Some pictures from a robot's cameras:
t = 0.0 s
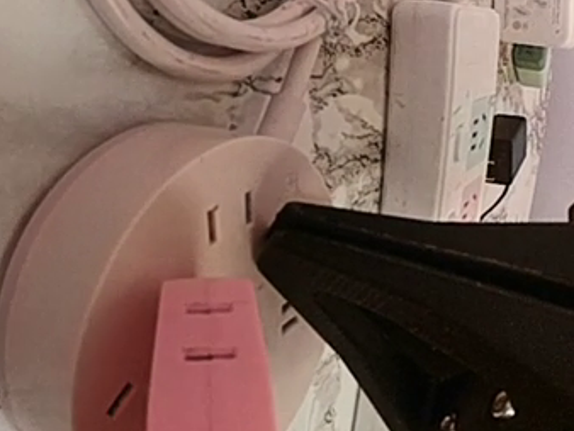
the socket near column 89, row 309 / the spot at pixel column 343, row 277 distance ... 5.3 cm
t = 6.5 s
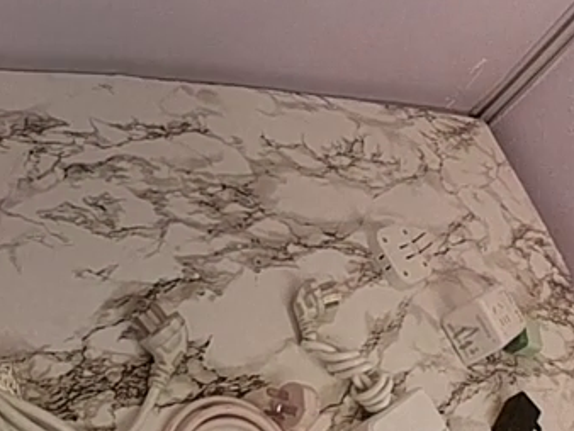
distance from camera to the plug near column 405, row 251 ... 58.5 cm
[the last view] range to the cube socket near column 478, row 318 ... 53.5 cm
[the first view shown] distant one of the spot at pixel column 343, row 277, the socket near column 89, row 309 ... the spot at pixel column 343, row 277
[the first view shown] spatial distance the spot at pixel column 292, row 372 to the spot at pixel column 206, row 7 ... 10.1 cm
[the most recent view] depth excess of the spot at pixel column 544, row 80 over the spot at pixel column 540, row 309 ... 15.8 cm
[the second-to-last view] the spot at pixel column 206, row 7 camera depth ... 12.5 cm
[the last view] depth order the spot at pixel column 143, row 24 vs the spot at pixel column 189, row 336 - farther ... the spot at pixel column 143, row 24
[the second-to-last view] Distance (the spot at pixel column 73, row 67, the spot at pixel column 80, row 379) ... 6.5 cm
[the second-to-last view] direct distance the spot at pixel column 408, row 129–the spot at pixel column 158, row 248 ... 16.1 cm
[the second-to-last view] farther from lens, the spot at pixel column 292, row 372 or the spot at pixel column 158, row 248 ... the spot at pixel column 292, row 372
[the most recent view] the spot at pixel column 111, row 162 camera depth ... 47.5 cm
